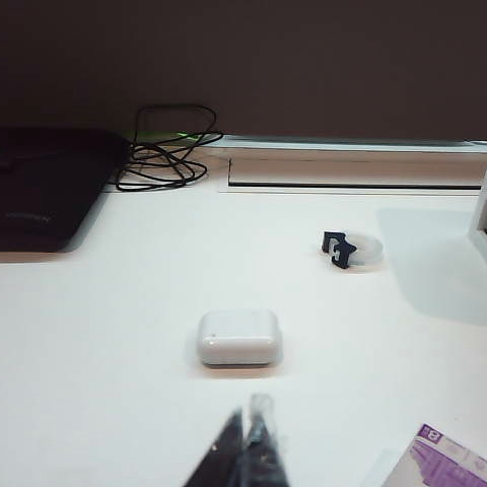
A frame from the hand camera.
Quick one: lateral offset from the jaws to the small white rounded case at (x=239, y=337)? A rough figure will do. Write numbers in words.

left by three centimetres

